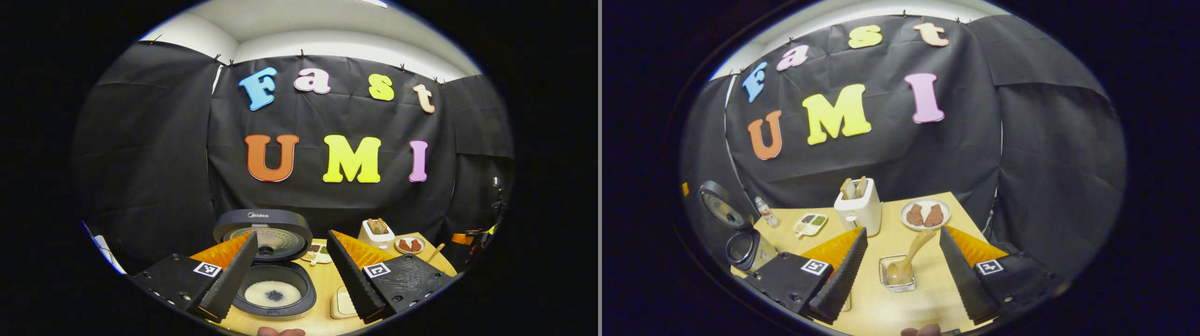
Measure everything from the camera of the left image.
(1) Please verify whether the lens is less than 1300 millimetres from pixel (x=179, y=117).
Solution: yes
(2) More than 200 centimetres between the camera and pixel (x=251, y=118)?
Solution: no
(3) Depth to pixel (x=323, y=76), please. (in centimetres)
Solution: 76.8 centimetres
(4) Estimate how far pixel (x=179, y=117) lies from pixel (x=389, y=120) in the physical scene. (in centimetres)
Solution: 124.6 centimetres
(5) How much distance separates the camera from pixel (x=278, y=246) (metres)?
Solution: 0.335 metres
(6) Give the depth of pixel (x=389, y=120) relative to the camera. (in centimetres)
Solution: 75.1 centimetres
